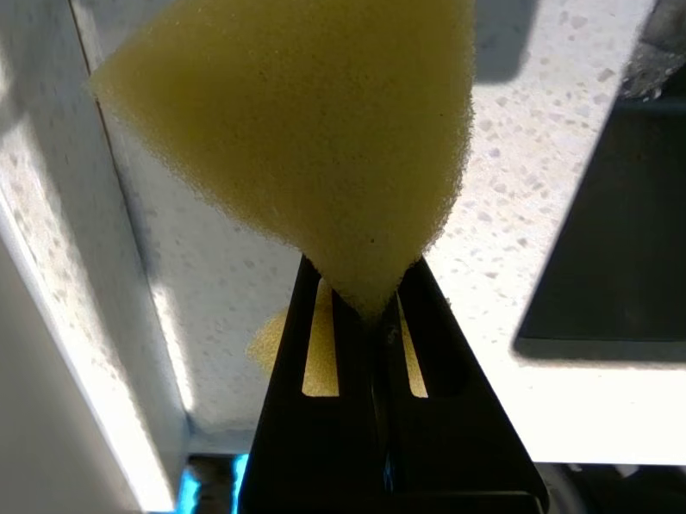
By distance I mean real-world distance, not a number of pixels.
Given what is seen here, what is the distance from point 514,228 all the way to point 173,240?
4.89 inches

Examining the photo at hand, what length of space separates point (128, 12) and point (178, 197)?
0.211ft

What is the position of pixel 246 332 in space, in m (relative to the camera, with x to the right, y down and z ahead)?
(-0.043, 0.033, 0.246)

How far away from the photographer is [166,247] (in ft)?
0.684

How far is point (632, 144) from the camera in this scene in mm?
395

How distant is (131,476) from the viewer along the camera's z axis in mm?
250

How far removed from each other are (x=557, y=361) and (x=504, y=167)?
125 millimetres

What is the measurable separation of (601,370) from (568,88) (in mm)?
159

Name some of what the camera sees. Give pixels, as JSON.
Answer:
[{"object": "yellow sponge", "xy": [313, 120]}]

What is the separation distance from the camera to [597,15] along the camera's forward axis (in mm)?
149

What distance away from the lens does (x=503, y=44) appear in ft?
0.504

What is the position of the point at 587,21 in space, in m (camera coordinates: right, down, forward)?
(0.065, -0.062, 0.150)

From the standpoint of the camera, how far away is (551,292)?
29.4cm

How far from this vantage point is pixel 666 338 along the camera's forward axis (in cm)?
27.9

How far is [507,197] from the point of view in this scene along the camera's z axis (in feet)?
0.629
